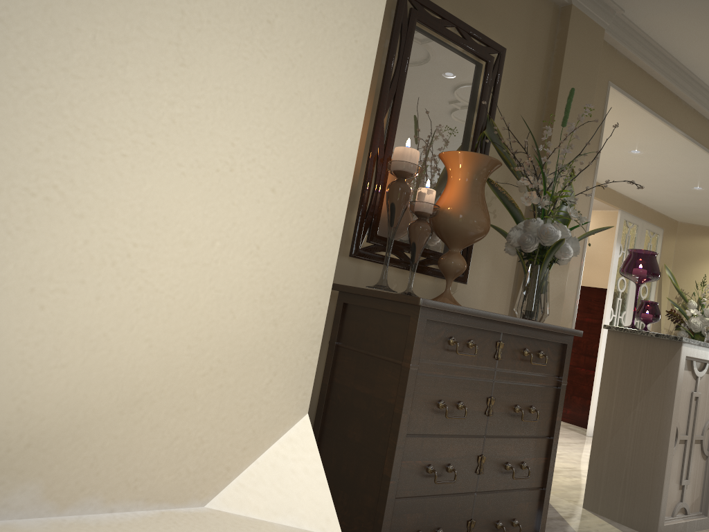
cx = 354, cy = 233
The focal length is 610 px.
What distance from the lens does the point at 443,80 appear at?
7.79ft

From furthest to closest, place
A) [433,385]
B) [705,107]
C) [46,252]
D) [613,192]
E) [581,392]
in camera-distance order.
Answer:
[581,392] → [613,192] → [705,107] → [433,385] → [46,252]

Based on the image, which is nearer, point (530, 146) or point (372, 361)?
point (372, 361)

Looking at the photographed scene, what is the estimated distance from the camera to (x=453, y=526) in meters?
1.84

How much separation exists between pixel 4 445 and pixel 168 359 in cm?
11

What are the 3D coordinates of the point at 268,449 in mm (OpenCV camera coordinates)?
(-66, 168, 476)

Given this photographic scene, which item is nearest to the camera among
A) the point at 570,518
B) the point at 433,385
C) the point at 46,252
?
the point at 46,252

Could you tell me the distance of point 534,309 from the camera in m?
2.15

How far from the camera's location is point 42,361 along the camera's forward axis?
38cm

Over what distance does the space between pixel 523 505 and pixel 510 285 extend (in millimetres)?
930

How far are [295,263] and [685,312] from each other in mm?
6049

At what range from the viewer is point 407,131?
7.44 feet

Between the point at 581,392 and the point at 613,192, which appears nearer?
the point at 613,192

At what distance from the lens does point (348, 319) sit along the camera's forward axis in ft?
6.44

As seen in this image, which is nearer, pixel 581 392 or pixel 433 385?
pixel 433 385

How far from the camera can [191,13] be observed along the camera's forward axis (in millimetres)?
427

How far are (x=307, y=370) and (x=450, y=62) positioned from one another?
6.87 ft

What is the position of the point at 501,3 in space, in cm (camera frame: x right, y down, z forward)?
(62, -96, 257)

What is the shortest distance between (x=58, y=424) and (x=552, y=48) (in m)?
2.82

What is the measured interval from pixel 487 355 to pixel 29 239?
1.70 metres

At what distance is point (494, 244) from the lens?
259 cm

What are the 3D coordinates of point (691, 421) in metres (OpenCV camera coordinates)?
(1.57, 0.88, 2.85)

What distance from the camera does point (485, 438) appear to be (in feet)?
6.30
